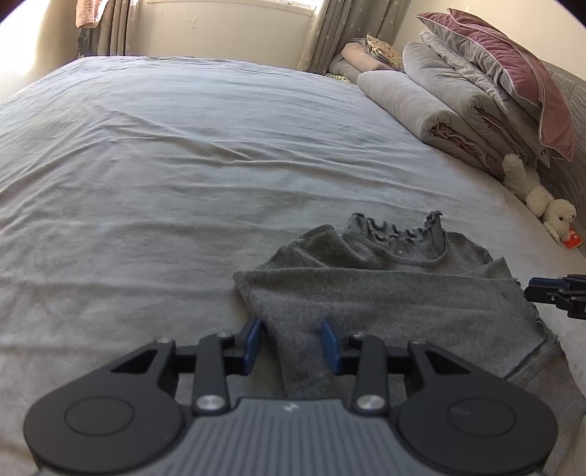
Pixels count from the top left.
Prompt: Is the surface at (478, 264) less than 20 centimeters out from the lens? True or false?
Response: false

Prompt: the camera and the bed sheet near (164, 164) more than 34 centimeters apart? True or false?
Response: false

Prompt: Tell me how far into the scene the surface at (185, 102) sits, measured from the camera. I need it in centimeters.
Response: 44.4 centimeters

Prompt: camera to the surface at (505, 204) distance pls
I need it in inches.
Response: 20.4 inches

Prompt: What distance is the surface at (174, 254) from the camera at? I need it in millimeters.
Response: 192 millimeters

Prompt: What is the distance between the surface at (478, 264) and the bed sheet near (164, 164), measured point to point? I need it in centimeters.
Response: 39.0 centimeters

